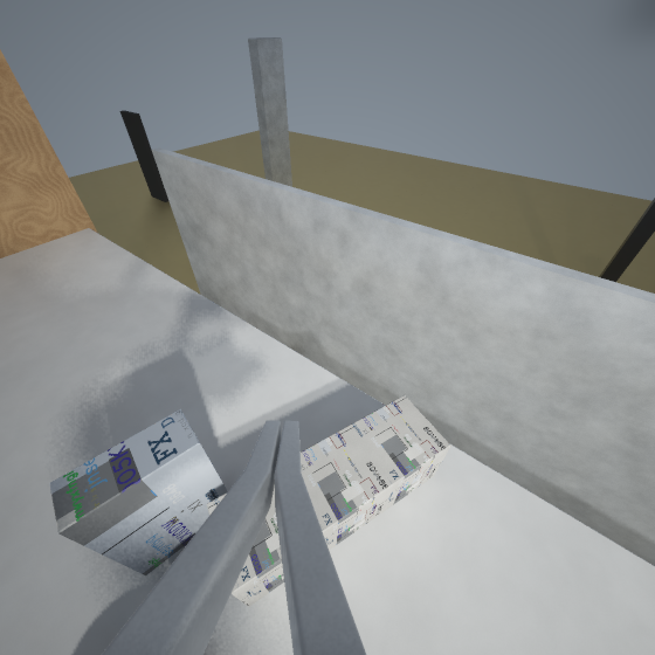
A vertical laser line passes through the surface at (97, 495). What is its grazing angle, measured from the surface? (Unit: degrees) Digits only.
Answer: 90
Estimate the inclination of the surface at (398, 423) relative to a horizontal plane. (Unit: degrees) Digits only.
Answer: 0
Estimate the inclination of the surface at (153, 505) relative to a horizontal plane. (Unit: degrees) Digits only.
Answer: 90
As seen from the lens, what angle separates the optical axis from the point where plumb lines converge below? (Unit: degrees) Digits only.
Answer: 47
